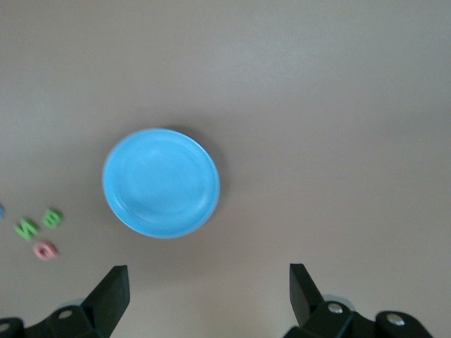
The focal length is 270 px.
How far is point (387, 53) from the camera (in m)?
0.441
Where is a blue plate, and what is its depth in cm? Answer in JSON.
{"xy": [162, 179], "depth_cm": 48.8}
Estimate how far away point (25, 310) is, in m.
0.567
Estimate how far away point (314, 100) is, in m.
0.460
